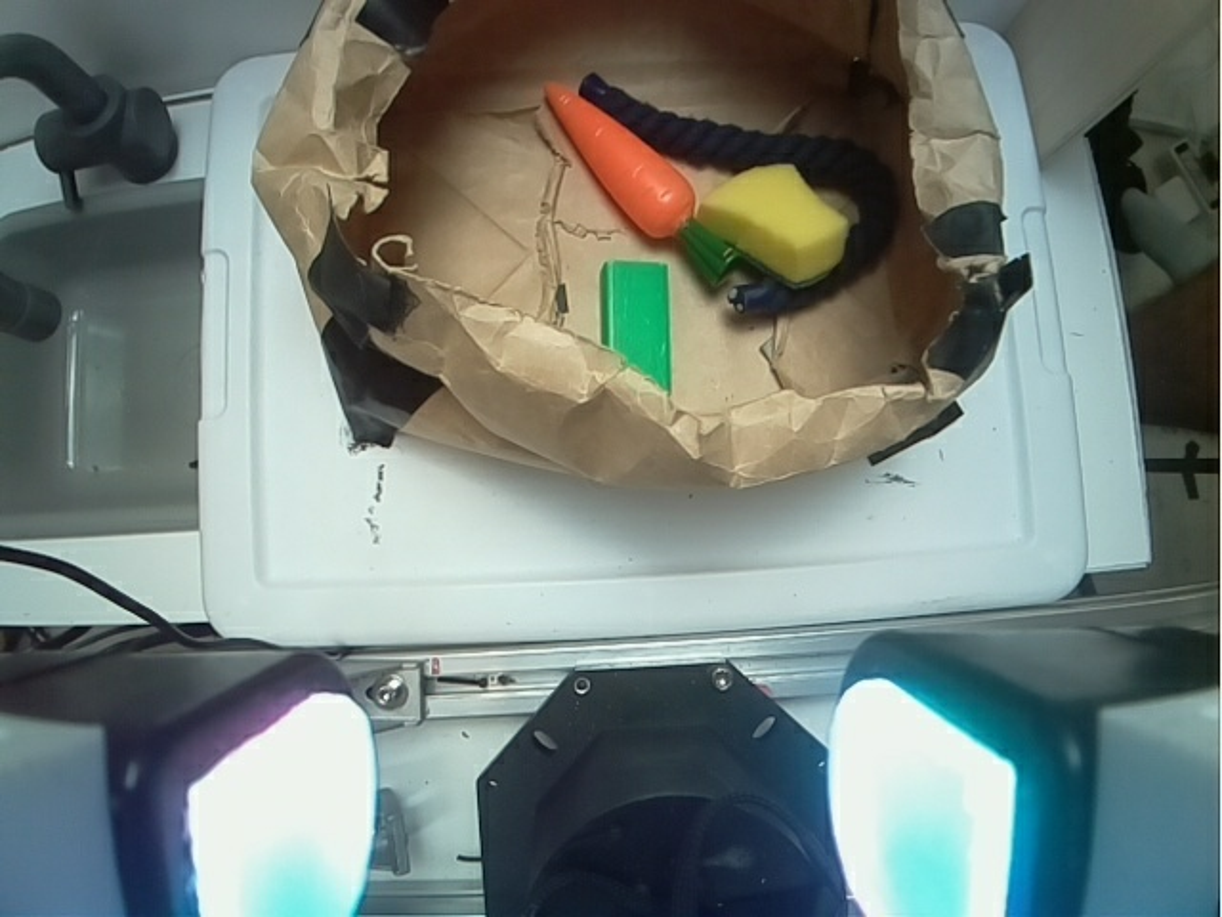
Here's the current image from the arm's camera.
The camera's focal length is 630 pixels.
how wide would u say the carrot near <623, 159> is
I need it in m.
0.026 m wide.

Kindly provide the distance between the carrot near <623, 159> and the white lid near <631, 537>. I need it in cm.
Best guess: 17.2 cm.

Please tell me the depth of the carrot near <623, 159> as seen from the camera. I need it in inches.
11.1 in from the camera.

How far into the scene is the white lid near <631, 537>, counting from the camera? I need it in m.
Roughly 0.290 m.

